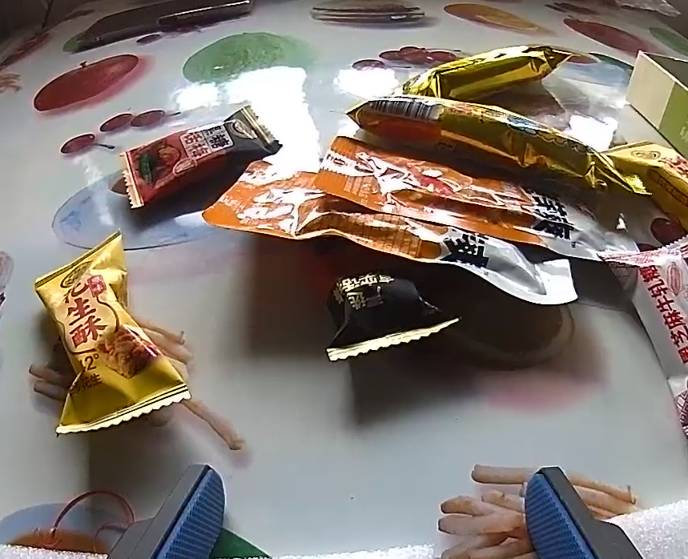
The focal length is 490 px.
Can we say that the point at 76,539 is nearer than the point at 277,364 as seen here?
Yes

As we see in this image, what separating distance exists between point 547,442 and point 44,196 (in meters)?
0.239

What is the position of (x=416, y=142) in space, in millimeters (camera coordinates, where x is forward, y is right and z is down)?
(205, 30, -59)

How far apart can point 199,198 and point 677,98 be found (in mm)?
257

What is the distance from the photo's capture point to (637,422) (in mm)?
125

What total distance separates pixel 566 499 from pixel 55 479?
0.137m

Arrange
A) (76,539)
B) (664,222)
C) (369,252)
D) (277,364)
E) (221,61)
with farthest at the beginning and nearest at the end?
(221,61) → (664,222) → (369,252) → (277,364) → (76,539)

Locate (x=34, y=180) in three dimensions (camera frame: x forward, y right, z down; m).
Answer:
(0.221, -0.163, -0.057)

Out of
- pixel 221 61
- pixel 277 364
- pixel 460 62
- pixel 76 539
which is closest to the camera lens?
pixel 76 539

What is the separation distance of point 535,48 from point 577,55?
98 mm

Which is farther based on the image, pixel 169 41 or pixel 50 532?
pixel 169 41

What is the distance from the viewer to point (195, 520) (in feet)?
0.302

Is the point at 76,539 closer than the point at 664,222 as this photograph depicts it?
Yes

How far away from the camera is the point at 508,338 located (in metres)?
0.148

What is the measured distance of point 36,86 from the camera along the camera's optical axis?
0.318m

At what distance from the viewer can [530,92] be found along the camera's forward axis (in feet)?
0.867

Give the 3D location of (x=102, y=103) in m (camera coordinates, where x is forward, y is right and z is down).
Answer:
(0.273, -0.152, -0.115)

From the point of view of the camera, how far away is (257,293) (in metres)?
0.162

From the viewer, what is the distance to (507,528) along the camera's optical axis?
0.108 m

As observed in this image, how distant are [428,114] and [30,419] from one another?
0.187 metres

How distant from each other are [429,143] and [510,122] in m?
0.035

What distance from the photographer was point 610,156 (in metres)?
0.202

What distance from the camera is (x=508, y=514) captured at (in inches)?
4.36
